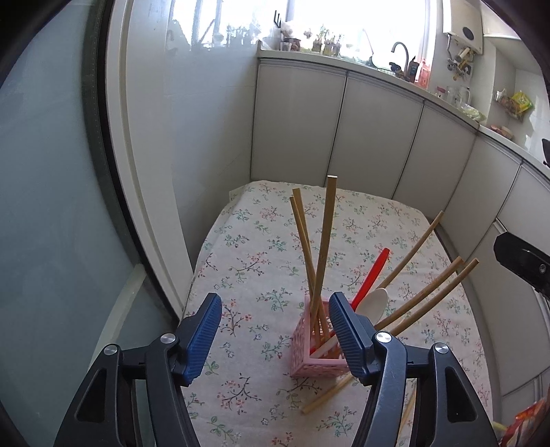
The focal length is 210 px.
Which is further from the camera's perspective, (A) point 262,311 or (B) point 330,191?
(A) point 262,311

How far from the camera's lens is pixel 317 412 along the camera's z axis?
20.7 cm

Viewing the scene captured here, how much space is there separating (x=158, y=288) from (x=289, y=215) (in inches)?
13.97

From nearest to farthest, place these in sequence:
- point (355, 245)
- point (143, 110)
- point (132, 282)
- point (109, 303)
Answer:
point (143, 110)
point (109, 303)
point (132, 282)
point (355, 245)

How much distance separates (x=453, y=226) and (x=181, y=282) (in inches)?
53.43

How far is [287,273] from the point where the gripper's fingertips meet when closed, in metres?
0.25

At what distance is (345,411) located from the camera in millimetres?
207

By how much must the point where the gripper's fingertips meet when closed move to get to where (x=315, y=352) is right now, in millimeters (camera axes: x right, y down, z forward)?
(48, 100, 99)

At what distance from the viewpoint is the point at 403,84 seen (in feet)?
2.09

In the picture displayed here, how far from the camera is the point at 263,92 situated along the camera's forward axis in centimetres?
81.4

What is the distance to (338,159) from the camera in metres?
0.98

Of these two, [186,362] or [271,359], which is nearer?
[186,362]

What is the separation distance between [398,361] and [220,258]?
1.118 feet

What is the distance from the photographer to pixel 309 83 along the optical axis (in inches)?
29.50

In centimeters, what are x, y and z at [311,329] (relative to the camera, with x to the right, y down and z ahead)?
(3.8, 9.7, 21.7)

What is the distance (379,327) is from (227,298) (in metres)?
0.23

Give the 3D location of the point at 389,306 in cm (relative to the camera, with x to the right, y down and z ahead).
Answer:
(21.0, 12.1, 33.9)

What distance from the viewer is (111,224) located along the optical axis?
152 mm

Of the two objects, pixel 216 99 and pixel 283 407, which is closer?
pixel 283 407

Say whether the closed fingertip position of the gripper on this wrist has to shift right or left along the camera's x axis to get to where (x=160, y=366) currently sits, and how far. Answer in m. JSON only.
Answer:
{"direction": "left", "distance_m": 0.040}

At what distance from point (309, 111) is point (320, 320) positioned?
93.7 centimetres

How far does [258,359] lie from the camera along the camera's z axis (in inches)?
10.17

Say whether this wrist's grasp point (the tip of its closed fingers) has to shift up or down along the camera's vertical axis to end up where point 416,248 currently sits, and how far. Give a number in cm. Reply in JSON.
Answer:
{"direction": "up", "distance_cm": 2.8}

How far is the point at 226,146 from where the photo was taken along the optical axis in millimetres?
686

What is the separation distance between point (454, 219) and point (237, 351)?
1.32m

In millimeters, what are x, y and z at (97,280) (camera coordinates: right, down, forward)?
(-158, 34, 136)

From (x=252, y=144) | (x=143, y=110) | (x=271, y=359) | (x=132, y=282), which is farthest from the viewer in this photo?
(x=252, y=144)
